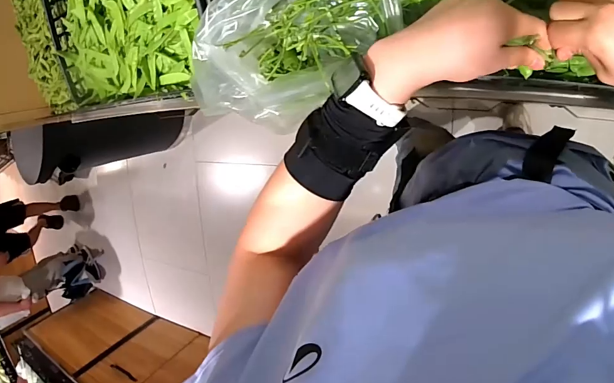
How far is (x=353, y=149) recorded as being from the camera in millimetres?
294

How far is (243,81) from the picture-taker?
33.0cm

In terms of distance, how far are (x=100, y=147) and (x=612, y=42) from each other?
67.39 inches

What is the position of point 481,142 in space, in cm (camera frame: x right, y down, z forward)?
(19.0, -5.5, 39.0)

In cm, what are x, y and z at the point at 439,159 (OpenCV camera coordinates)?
(14.5, -3.6, 40.4)

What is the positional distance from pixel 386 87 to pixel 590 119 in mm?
1127

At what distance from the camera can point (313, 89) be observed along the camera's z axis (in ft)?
1.10

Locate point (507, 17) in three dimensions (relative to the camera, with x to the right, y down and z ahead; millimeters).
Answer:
(139, -131, 232)

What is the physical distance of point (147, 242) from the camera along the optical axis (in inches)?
90.71

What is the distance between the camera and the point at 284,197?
325 mm

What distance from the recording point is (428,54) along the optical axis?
25.6 cm

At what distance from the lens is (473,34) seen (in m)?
0.24

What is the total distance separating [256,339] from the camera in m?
0.25

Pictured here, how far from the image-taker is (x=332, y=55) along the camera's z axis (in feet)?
1.23
